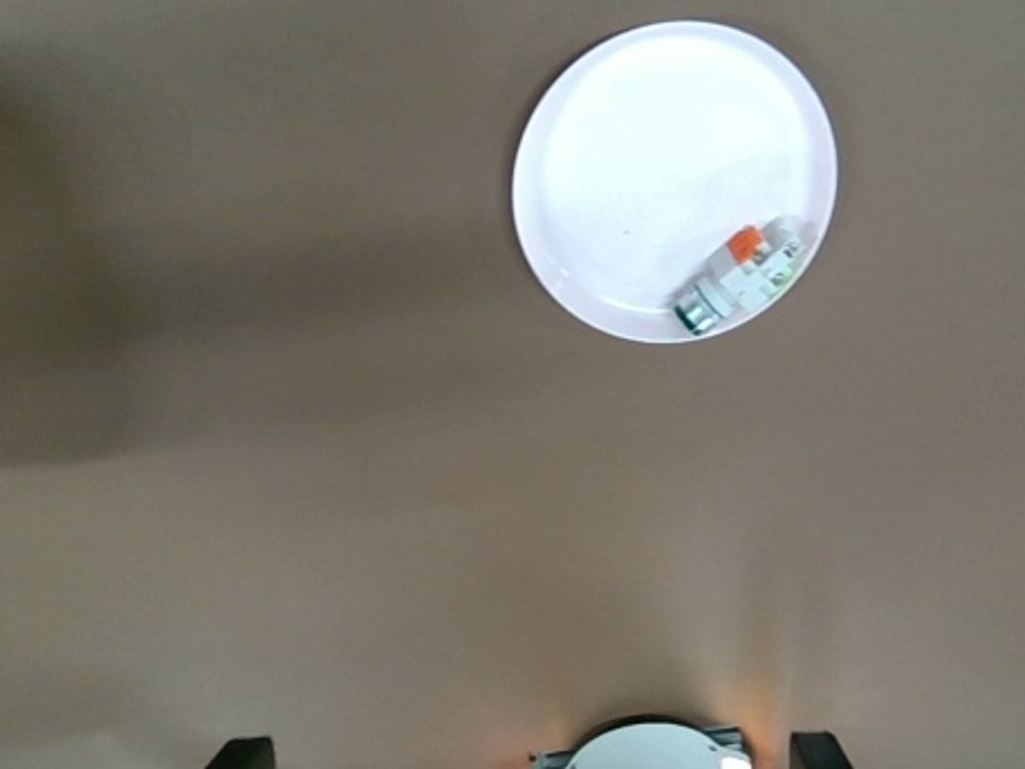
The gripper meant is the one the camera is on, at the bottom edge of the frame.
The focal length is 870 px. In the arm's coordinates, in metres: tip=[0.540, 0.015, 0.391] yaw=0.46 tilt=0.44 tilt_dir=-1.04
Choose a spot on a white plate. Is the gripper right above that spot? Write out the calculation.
White plate: pixel (682, 135)
Where the gripper would land: (539, 180)
Error right in the picture ≈ 0.083 m
Error up in the picture ≈ 0.021 m
Picture right, in the arm's axes = (cos(yaw), sin(yaw)) = (cos(0.46), sin(0.46)) = (0.896, 0.444)
Picture up, in the arm's axes = (-sin(yaw), cos(yaw)) = (-0.444, 0.896)
Move = error right × picture right + error up × picture up = 0.083 × (0.896, 0.444) + 0.021 × (-0.444, 0.896) = (0.065, 0.056) m
New position = tip + move = (0.540, 0.015) + (0.065, 0.056) = (0.605, 0.071) m
Distance to move = √(0.065² + 0.056²) = 0.086 m
Lined up (within 0.02 m)? 0.086 ≥ 0.02, so no
